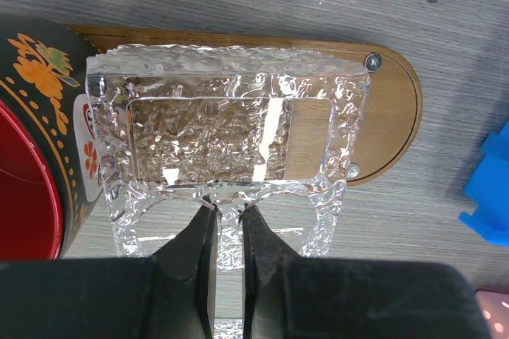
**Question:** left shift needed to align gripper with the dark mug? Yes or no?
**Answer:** yes

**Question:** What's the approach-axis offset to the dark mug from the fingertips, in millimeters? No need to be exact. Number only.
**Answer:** 30

